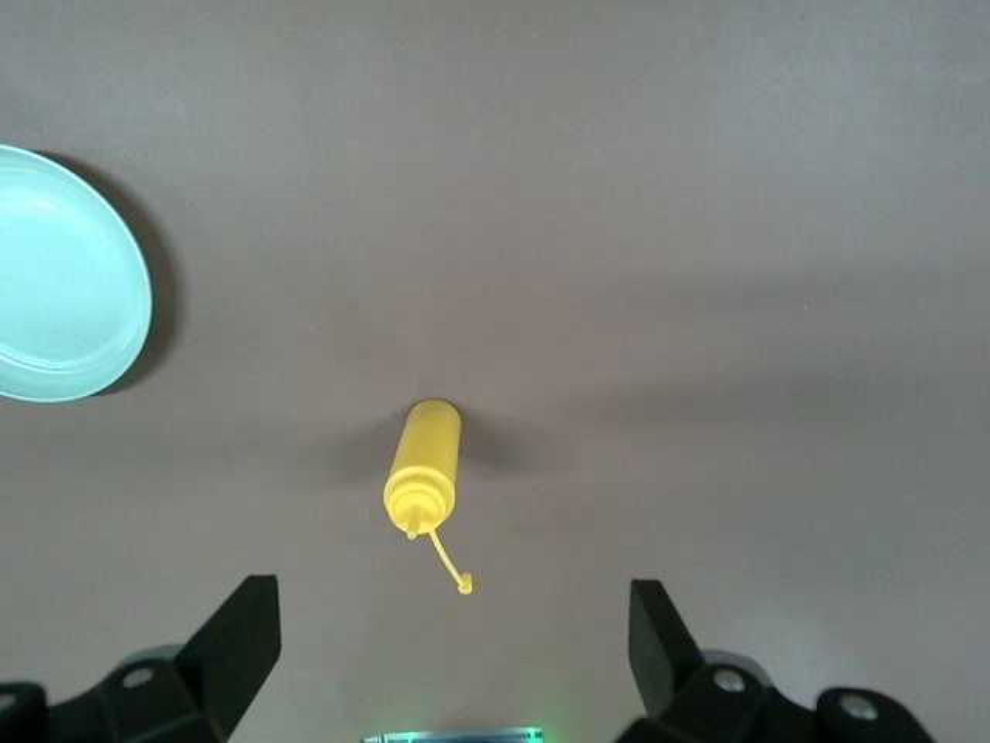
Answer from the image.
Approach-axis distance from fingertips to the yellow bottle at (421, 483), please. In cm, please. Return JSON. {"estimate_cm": 22.5}
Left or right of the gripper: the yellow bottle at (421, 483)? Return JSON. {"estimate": "left"}
